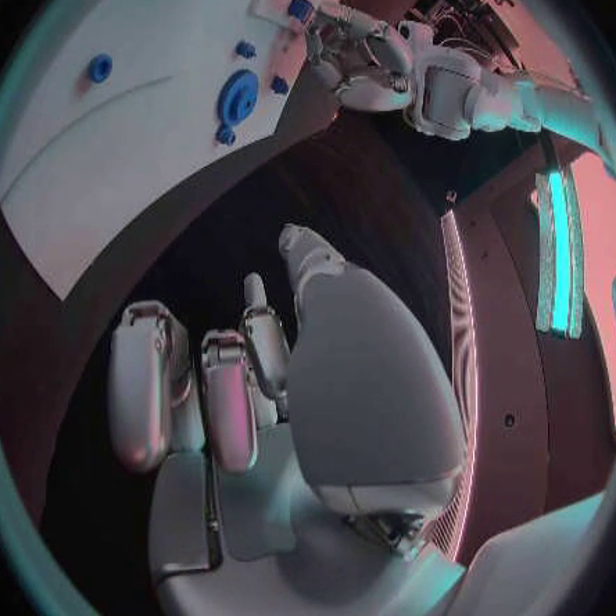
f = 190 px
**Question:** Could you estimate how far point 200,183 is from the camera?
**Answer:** about 0.238 meters

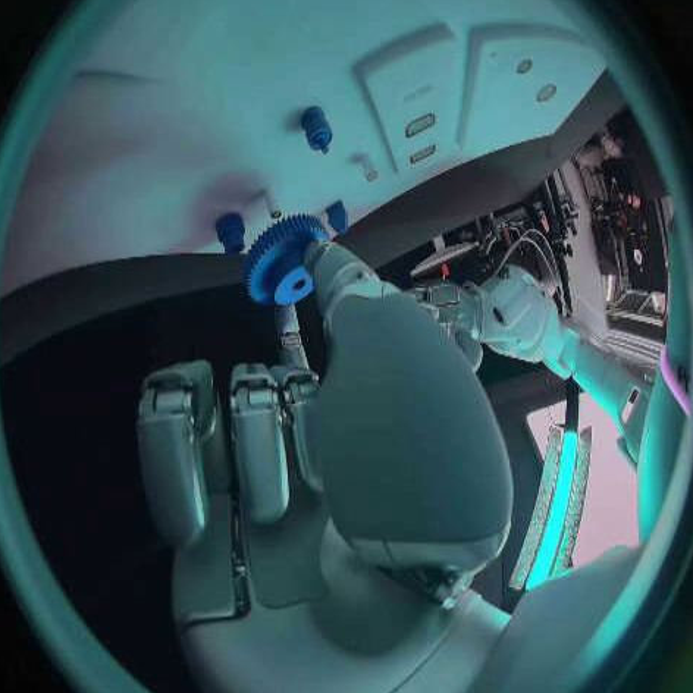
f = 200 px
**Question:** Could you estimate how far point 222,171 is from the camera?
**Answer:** about 0.082 meters

